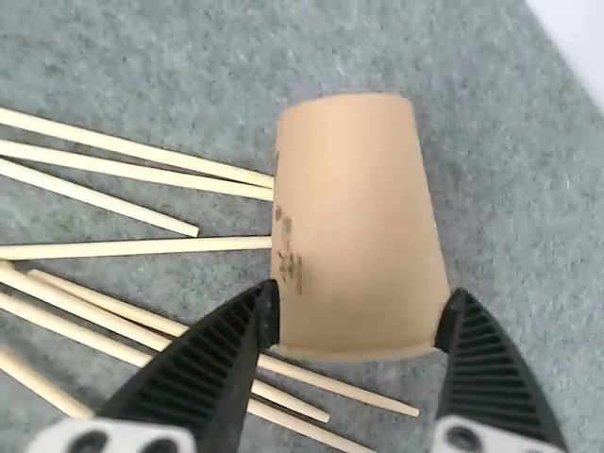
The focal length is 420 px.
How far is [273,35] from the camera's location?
0.628ft

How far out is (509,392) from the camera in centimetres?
8.6

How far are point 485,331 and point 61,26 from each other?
18.5 centimetres

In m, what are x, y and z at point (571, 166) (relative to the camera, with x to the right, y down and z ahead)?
(0.152, -0.036, 0.250)

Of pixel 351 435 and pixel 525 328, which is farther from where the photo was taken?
pixel 525 328

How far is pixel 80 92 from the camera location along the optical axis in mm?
169

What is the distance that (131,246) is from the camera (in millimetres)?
176

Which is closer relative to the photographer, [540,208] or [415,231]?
[415,231]

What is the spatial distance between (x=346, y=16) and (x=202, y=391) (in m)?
0.179

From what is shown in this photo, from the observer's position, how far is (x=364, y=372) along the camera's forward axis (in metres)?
0.213

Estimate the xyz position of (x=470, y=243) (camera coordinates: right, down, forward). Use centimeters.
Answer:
(8.5, 0.8, 22.9)

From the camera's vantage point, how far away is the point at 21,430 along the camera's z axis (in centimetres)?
16.7

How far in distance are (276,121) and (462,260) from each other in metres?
0.122

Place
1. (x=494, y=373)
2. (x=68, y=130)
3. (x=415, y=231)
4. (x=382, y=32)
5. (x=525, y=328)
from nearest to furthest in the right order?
(x=494, y=373)
(x=415, y=231)
(x=68, y=130)
(x=382, y=32)
(x=525, y=328)

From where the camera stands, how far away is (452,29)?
0.723ft

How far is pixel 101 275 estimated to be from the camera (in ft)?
0.573

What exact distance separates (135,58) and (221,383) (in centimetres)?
14.2
